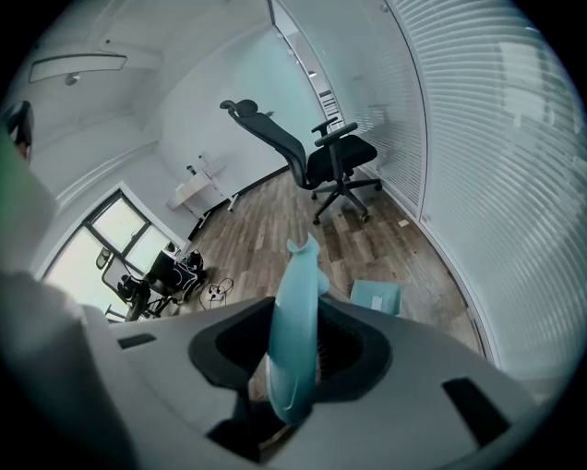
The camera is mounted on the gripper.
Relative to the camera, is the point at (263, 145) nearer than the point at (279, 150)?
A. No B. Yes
A
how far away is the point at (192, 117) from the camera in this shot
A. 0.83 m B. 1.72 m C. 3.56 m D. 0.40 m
B
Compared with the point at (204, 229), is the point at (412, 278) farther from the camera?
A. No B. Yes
A
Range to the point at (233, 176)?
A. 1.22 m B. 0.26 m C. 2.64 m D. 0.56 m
C
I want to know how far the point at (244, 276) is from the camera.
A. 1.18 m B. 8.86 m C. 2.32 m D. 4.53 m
A
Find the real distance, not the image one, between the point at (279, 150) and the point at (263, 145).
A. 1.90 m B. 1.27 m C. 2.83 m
A
